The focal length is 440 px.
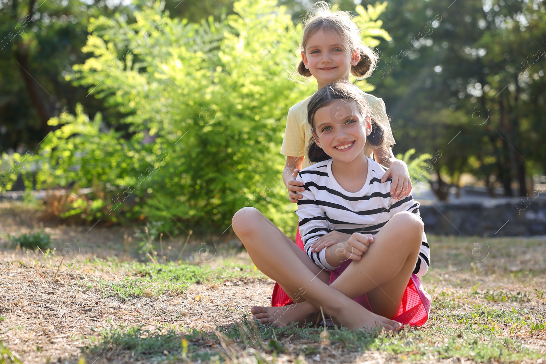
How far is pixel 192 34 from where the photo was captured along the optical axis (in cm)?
615

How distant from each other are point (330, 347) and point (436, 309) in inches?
49.9

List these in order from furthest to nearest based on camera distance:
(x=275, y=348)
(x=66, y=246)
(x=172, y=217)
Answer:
(x=172, y=217) > (x=66, y=246) > (x=275, y=348)

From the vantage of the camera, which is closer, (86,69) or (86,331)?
(86,331)

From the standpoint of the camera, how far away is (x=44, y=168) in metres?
6.40

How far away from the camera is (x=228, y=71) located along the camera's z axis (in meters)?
5.62

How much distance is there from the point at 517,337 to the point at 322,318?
99cm

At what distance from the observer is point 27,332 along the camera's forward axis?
2076mm

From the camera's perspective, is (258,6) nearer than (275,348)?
No

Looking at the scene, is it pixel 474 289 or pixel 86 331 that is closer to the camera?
pixel 86 331

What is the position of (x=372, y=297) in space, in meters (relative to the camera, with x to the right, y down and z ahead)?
(0.51, 0.59, 2.25)

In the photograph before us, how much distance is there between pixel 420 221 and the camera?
1.98m

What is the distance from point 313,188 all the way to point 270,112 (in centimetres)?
318

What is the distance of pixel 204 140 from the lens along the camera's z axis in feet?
17.5

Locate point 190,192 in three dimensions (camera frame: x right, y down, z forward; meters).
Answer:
(-1.05, 0.14, 5.63)

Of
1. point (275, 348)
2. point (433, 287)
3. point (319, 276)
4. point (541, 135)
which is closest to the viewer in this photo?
point (275, 348)

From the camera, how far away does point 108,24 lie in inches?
248

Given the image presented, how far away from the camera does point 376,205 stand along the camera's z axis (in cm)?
223

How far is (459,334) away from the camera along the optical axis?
2.20 metres

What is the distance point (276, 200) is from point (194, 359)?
3.73 metres

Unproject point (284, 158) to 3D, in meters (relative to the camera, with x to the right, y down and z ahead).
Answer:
(0.13, -0.28, 5.38)

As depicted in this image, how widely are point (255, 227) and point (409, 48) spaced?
12450 mm

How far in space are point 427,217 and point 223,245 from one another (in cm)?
585
